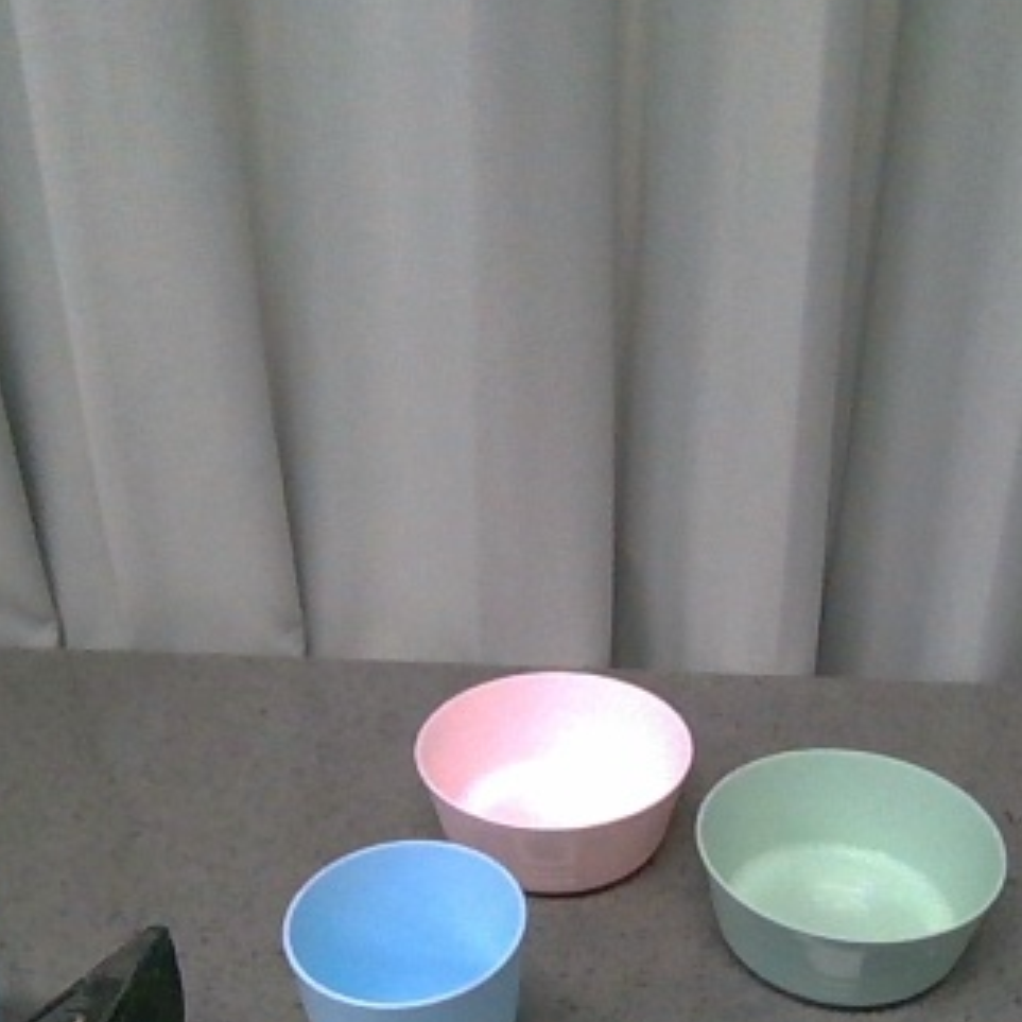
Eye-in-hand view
Measured across, the green bowl near (858,867) comes to 11.6 centimetres.
